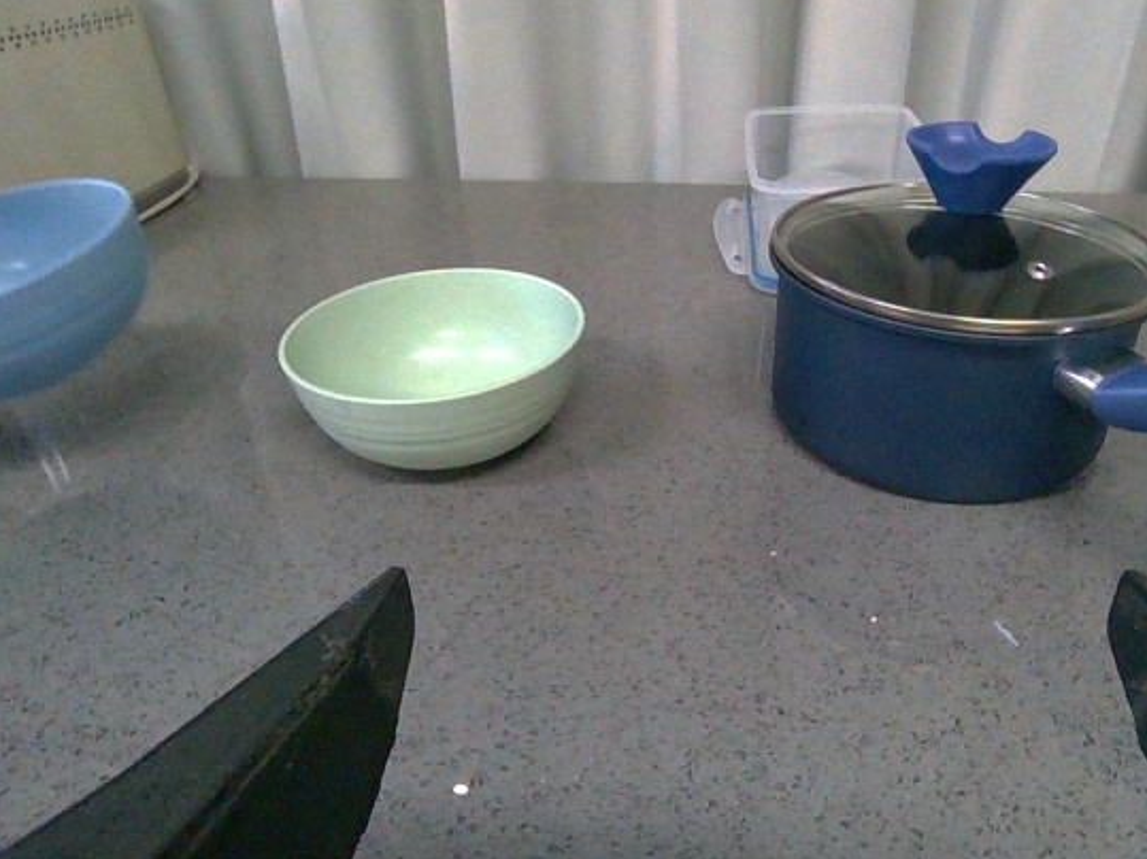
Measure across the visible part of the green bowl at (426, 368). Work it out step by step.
Actual size ≈ 12.3 cm
Opposite edges: (284, 368), (575, 368)
Size in pixels = 575 − 284 = 291 px
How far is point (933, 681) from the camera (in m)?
0.282
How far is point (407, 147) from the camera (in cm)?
78.5
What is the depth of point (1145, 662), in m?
0.093
